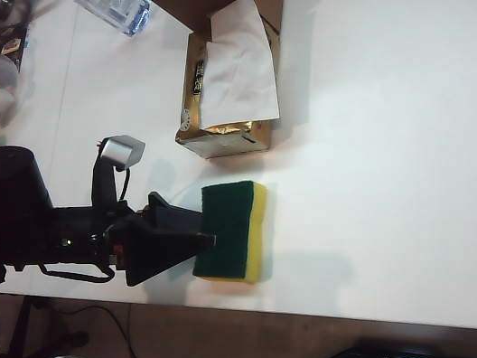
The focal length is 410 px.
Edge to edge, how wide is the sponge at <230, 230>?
6.8 cm

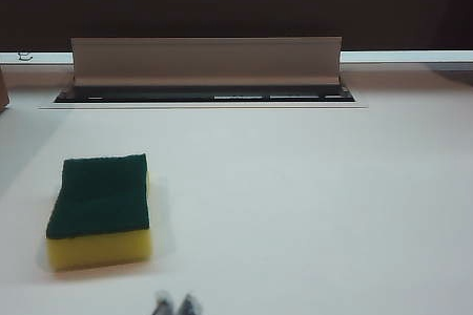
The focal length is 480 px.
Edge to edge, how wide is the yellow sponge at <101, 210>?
6.9 cm

